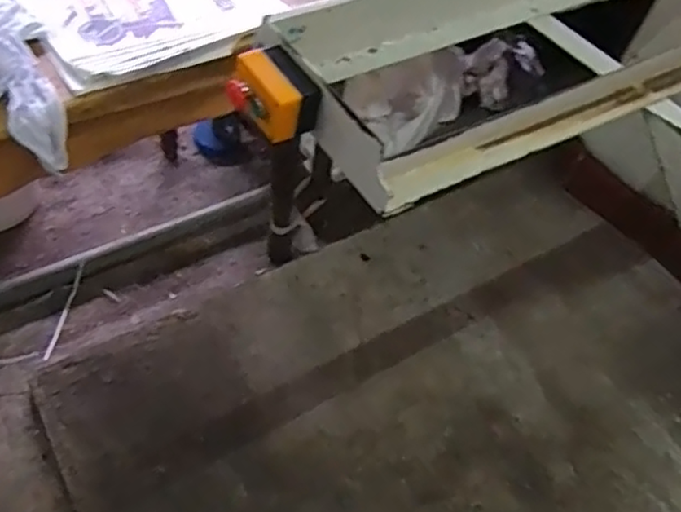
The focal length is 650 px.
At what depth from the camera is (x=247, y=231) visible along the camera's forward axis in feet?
5.761

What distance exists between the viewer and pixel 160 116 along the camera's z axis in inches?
41.42

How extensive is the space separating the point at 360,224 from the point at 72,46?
0.905 meters

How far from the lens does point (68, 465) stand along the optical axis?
127.7cm

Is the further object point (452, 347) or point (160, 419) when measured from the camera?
point (452, 347)

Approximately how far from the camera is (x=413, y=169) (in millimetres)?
863

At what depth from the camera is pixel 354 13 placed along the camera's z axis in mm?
967

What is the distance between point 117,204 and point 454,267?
963 millimetres

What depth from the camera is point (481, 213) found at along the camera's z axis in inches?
70.18

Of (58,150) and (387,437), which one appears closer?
(58,150)

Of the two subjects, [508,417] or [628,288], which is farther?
[628,288]

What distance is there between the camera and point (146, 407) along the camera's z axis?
1.351 metres

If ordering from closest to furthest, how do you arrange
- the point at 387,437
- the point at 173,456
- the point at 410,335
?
1. the point at 173,456
2. the point at 387,437
3. the point at 410,335

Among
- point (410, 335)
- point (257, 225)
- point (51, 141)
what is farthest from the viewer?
point (257, 225)

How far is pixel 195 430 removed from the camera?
4.373 feet

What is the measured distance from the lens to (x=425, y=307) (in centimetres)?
164.1

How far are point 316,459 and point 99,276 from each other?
2.354 feet

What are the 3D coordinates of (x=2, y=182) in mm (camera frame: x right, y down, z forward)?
(-531, -116, 944)

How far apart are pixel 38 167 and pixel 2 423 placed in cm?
67.3

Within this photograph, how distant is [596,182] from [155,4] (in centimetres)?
129.7

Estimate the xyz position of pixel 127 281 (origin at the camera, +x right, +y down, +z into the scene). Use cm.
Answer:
(-55.6, 6.5, 161.4)

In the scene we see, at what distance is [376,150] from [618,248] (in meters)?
1.292

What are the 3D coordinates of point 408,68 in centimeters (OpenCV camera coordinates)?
(19.4, -57.3, 198.2)
